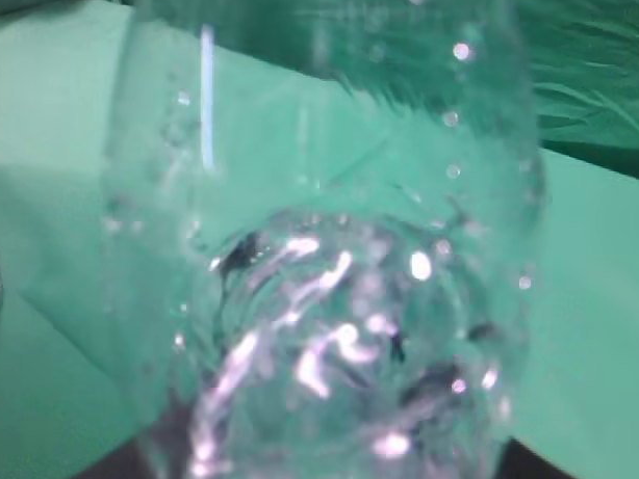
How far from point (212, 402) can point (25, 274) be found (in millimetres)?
278

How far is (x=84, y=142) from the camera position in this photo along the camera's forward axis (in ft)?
1.438

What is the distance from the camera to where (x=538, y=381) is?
0.281 m

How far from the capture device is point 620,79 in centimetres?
39.5

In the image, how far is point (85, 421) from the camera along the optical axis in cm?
24.1

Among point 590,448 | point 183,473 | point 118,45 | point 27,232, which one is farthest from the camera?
point 118,45

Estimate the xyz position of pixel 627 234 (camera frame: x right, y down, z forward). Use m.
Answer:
(0.221, -0.004, 0.370)

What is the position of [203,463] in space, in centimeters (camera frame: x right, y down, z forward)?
(-1.6, 3.1, 7.3)

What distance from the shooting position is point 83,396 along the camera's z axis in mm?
250

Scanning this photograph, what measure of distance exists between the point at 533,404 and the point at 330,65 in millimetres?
334

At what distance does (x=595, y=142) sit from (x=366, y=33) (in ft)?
0.722

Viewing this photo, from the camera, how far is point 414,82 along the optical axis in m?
0.454

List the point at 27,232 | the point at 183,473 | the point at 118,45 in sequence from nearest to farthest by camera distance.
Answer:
the point at 183,473
the point at 27,232
the point at 118,45

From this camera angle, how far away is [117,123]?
0.449 metres

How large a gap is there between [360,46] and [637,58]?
0.730ft

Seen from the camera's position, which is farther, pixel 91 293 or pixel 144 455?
pixel 91 293

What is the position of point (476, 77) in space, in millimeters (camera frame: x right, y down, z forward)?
(137, -143, 445)

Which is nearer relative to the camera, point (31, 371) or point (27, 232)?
point (31, 371)

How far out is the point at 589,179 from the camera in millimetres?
425

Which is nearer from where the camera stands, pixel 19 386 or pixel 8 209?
pixel 19 386

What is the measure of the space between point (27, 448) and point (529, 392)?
244 mm

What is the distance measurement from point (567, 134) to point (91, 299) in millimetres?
393

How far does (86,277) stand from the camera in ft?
1.021
